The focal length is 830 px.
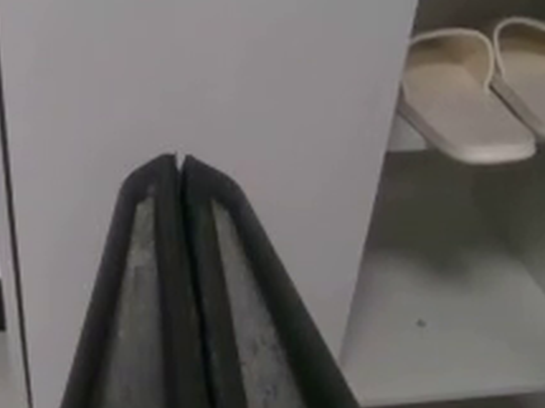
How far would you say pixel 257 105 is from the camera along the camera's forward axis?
0.453 meters

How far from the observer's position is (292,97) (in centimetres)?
45.7

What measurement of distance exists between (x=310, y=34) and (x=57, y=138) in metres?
0.142

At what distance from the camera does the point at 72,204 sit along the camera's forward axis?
0.453 meters

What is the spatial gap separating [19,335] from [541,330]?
42.5cm

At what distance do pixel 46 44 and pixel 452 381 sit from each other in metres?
0.422

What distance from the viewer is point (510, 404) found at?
2.605 feet

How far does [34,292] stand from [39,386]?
0.083m

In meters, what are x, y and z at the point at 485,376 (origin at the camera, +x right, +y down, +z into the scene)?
(0.157, 0.132, 0.673)

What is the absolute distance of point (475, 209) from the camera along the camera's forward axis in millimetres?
811

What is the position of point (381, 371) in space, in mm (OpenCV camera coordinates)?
(80, 129, 664)

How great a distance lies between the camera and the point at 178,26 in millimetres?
413

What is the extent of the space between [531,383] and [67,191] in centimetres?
40.2

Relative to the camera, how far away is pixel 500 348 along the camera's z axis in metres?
0.696

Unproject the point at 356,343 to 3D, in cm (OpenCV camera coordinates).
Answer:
(6.2, 11.0, 67.7)

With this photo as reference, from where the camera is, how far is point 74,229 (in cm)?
46.3

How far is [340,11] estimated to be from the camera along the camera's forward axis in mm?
436
